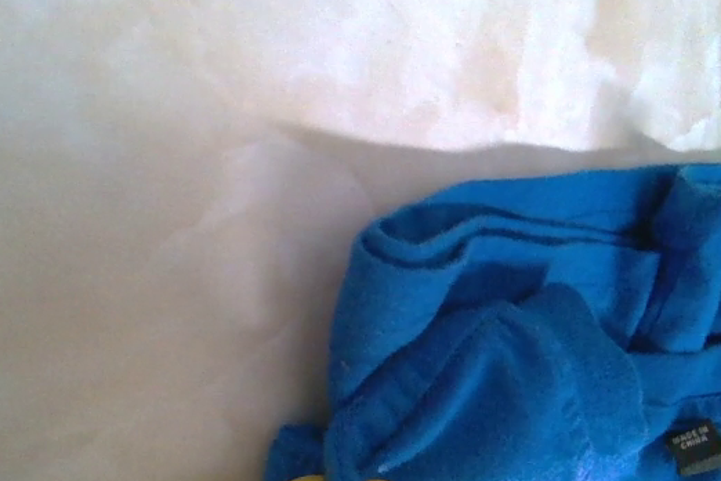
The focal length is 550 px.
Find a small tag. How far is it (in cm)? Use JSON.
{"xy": [699, 449], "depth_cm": 15.3}
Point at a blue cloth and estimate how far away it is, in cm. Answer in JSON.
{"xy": [531, 328], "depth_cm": 10.6}
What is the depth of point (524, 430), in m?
0.101
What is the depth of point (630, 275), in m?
0.145
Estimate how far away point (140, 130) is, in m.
0.073
